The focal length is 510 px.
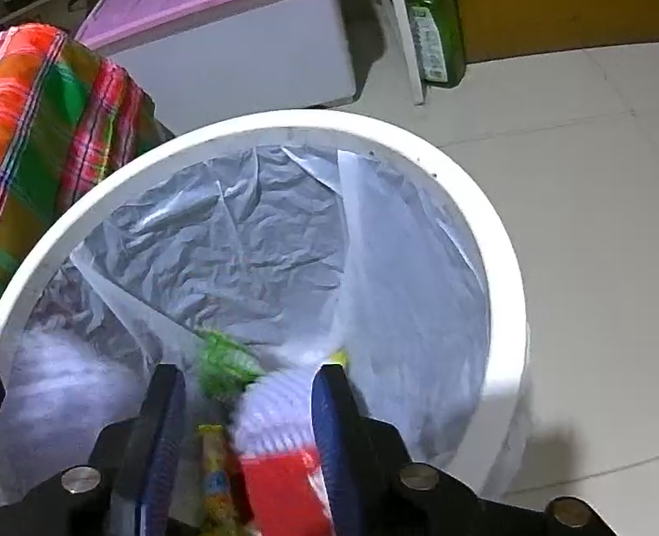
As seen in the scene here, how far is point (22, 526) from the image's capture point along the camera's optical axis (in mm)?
60

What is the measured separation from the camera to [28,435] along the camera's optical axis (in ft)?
0.670

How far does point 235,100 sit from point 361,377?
797 millimetres

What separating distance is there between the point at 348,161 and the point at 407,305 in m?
0.079

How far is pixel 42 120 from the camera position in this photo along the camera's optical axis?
32.3 centimetres

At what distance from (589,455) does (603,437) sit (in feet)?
0.097

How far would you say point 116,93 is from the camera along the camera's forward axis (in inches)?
16.88

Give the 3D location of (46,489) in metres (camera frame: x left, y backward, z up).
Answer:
(0.045, -0.070, -0.038)

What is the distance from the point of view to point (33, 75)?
0.332 metres

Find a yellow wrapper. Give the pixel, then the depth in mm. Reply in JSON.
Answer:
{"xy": [215, 487], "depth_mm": 274}

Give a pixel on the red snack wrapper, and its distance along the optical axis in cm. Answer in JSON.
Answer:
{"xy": [290, 512], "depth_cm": 24.4}

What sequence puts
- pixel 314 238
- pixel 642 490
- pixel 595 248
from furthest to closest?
pixel 595 248 → pixel 642 490 → pixel 314 238

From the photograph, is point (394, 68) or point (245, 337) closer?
point (245, 337)

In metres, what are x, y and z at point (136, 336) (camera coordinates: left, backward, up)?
(0.120, -0.303, -0.044)

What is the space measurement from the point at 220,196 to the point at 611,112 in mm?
874

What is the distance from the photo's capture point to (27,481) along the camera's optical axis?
7.23 inches

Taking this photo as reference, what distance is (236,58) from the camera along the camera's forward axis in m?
0.906

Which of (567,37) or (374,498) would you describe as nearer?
(374,498)

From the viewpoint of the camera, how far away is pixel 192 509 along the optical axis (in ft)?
0.871
